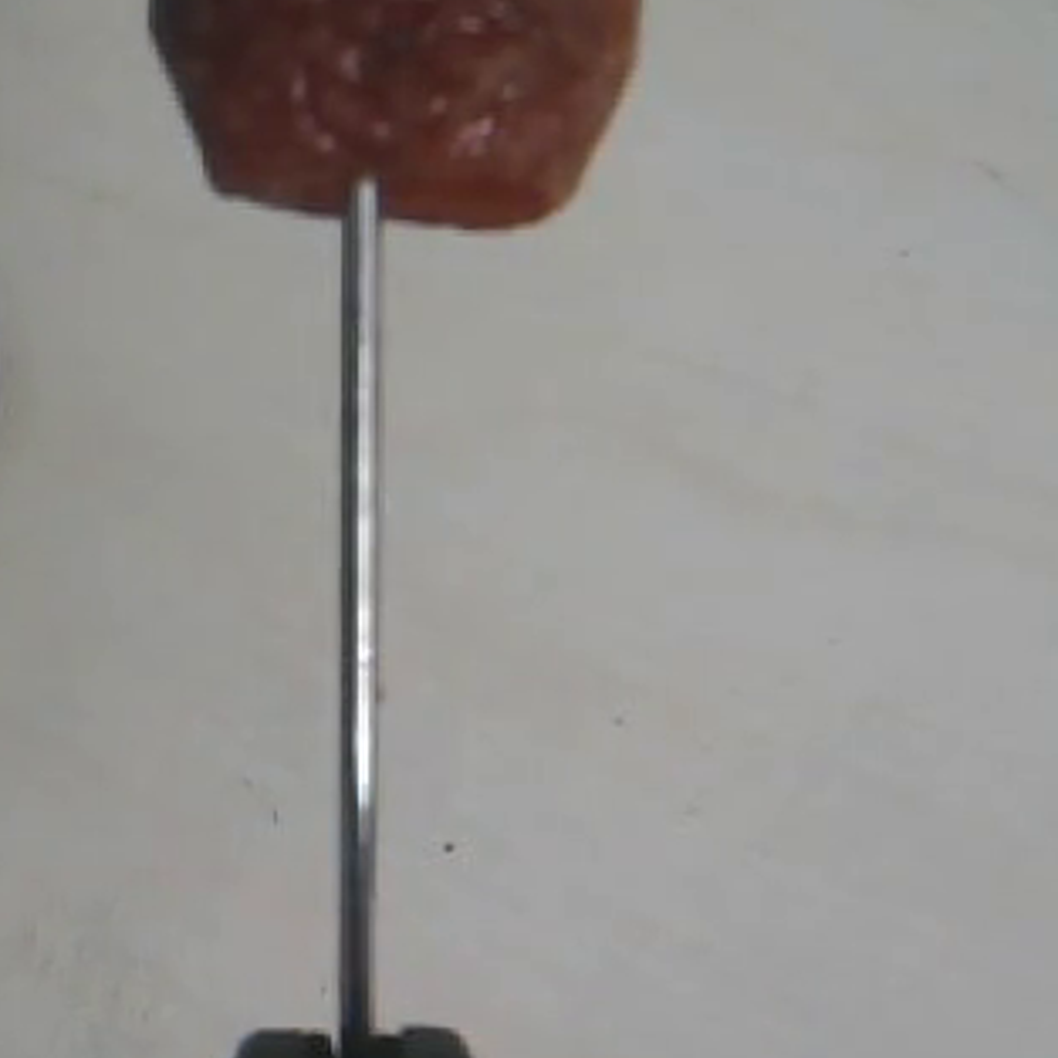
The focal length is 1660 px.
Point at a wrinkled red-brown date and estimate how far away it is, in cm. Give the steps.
Pixel: (451, 72)
Edges: (177, 87), (620, 87)
Size in the image = 620 − 177 = 443 px
True size ≈ 2.7 cm
Distance from the camera = focal length × true size / size in the image = 1660 × 2.7 / 443 = 10.1 cm
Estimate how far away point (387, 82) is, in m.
0.098
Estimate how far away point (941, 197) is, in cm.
18.6
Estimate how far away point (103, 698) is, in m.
0.213
